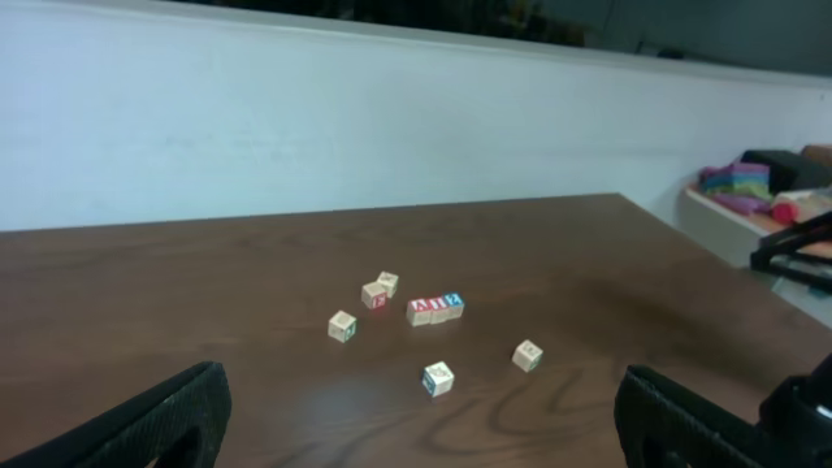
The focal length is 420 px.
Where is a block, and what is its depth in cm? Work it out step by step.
Pixel: (437, 376)
Opposite edges: (424, 385), (451, 372)
Span in pixels = √((451 − 424)² + (385 − 372)²) = 30 px
Actual span ≈ 4.2 cm
Depth = focal length × actual span ÷ span in pixels = 420 × 4.2 ÷ 30 = 58.8 cm
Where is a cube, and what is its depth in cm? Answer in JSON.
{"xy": [342, 323], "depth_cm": 62.4}
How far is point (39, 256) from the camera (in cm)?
69.0
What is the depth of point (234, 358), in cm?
57.9
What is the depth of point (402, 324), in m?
0.682
